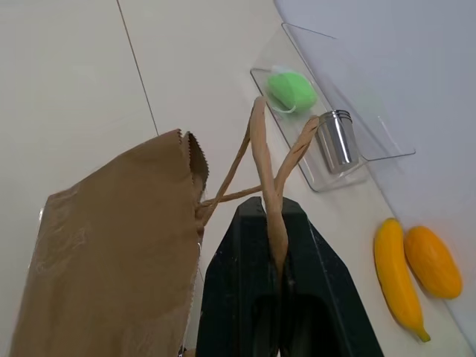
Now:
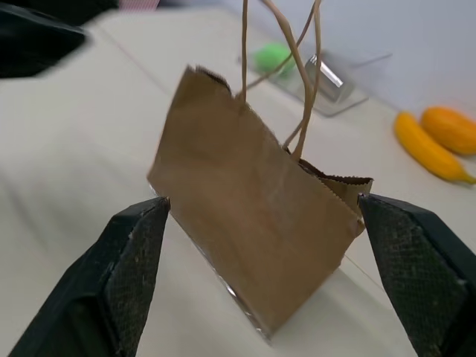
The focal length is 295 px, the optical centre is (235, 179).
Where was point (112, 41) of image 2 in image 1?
out of view
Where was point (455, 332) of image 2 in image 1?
on the gripper
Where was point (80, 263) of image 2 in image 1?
on the gripper
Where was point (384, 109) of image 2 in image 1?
[378, 200]
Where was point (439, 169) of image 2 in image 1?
[397, 310]
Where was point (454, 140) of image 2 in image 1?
[428, 277]
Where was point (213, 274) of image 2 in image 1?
out of view
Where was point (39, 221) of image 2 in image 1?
out of view
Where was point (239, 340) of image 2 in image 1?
out of view
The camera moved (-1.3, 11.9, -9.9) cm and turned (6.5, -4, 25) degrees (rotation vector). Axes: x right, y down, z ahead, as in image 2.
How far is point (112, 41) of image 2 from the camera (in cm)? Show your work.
Same point in image 1: out of view, so can't triangulate
Depth by eye ~ 52.6 cm
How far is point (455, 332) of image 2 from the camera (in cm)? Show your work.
Same point in image 1: it moves with the camera, so can't triangulate
Depth by eye ~ 6.1 cm
